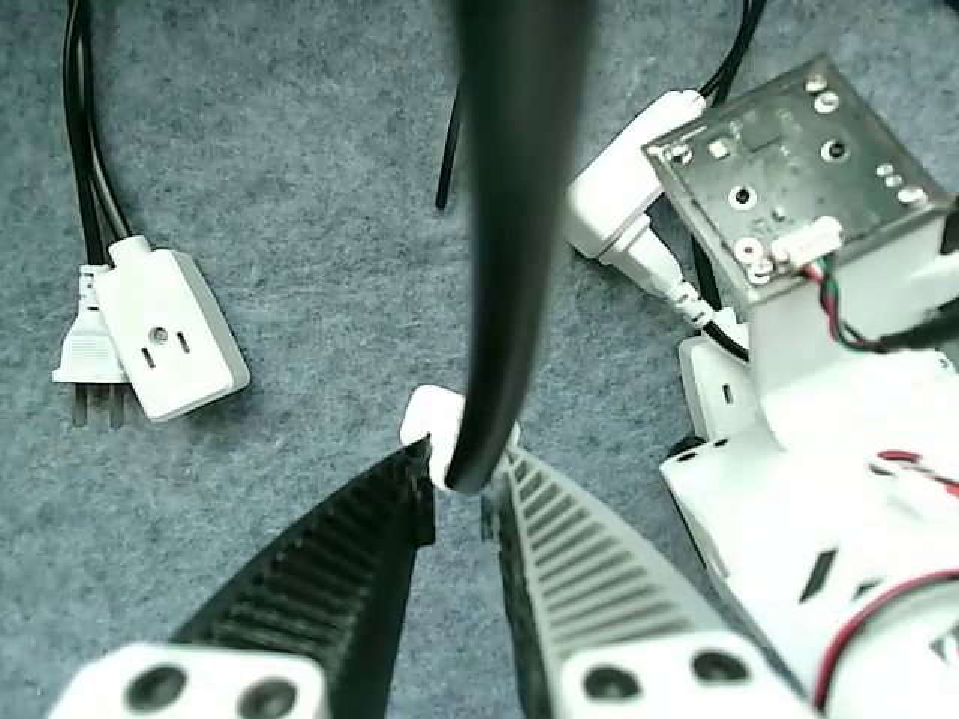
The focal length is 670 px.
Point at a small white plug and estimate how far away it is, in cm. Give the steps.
Position in the image: (182, 358)
Endpoints: (126, 239), (203, 405)
Size in the image = sqrt((203 - 126)^2 + (405 - 239)^2) = 183 px
True size: about 5.6 cm
Distance from the camera = focal length * true size / size in the image = 670 * 5.6 / 183 = 20.5 cm
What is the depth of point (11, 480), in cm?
23.1
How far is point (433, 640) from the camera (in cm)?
24.1
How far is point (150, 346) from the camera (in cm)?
20.7
